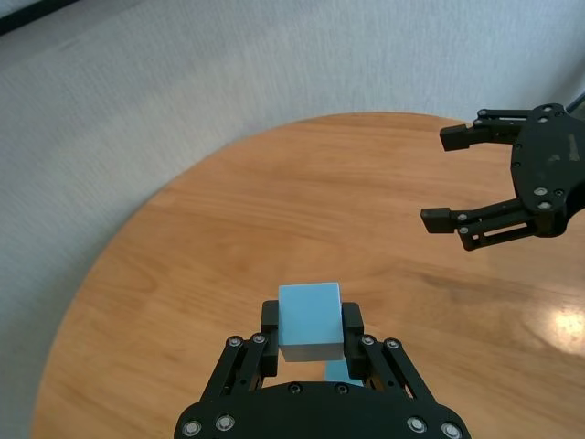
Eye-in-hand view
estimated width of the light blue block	0.028 m.
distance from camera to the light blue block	0.162 m.
